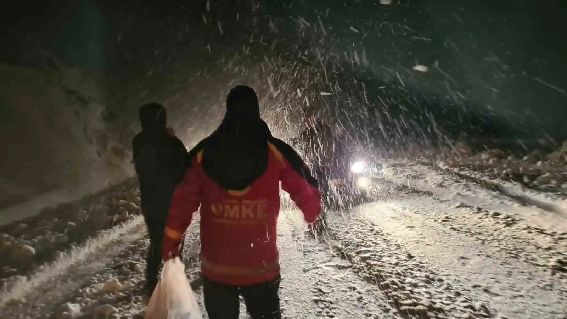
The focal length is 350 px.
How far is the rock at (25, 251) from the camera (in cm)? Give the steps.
Edges: (12, 250), (35, 250)
Physical size: about 31.0 cm
Size in the image = 35 - 12 = 23 px
Distance from the camera = focal length * physical size / size in the image = 350 * 31.0 / 23 = 471.7 cm
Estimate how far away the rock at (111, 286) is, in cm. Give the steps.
Edges: (102, 287), (122, 287)
Physical size: about 21.6 cm
Size in the image = 122 - 102 = 20 px
Distance from the camera = focal length * physical size / size in the image = 350 * 21.6 / 20 = 378.0 cm
